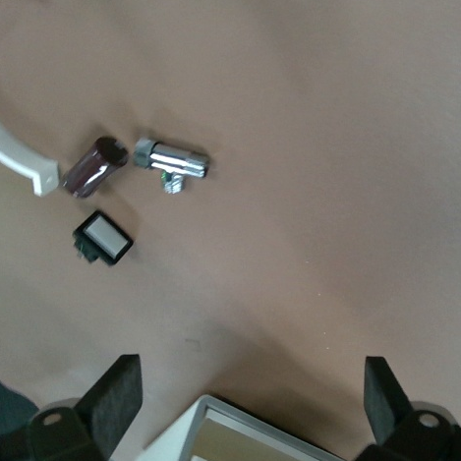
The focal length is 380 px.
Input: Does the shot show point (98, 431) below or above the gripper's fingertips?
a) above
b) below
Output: b
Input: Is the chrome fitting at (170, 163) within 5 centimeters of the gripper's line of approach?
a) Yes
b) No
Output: b
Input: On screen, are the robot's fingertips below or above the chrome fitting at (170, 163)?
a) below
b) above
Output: a
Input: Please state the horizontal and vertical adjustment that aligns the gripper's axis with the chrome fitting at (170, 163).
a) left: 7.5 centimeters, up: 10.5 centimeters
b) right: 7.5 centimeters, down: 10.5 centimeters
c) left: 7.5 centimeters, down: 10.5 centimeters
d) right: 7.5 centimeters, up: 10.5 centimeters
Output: a
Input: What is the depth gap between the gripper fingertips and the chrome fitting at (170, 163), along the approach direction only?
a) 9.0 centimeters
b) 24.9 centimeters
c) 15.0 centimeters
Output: c
